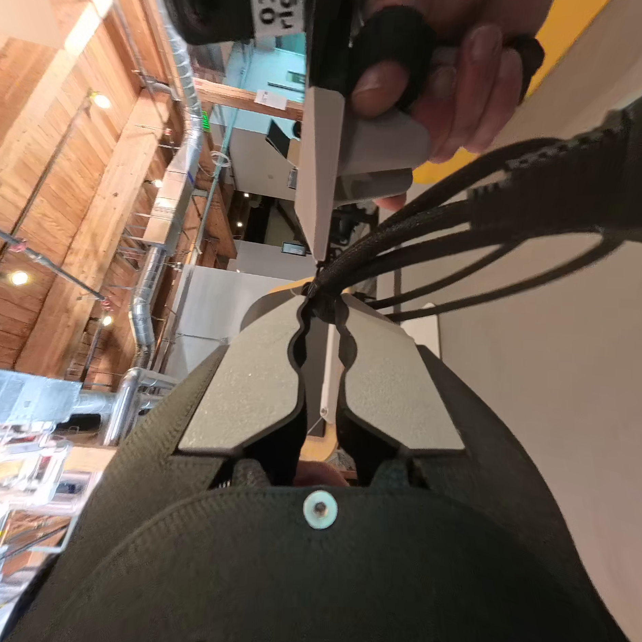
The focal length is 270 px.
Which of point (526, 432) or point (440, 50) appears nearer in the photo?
point (440, 50)

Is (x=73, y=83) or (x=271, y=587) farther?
(x=73, y=83)

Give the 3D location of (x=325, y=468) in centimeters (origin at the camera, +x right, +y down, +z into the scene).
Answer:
(0.2, 7.5, 14.0)

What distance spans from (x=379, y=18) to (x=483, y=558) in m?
0.16

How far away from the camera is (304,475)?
12.6 cm

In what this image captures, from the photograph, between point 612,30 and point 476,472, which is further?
point 612,30

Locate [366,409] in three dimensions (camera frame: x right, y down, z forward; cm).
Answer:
(1.2, 2.3, 7.1)

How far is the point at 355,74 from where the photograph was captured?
0.11 meters

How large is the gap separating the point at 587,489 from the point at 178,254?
15.892 ft

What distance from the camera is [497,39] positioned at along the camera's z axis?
121 mm

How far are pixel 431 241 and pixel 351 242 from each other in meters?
4.95

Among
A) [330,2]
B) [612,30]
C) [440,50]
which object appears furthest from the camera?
[612,30]

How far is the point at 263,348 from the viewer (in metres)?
0.09

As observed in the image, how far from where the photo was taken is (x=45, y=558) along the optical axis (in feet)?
9.94

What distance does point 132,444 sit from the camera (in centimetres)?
6.4

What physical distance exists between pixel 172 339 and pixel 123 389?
181.9 centimetres

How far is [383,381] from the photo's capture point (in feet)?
0.26

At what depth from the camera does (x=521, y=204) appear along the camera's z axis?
7.0cm

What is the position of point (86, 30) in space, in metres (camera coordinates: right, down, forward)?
(-2.079, -2.577, 2.422)

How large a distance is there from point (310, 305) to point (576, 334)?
9.95 inches

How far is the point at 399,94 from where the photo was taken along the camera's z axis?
11.2 cm

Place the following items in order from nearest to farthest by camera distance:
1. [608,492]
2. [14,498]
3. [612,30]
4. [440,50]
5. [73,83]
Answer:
[440,50] < [608,492] < [612,30] < [14,498] < [73,83]

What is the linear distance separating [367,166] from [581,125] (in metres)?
0.29
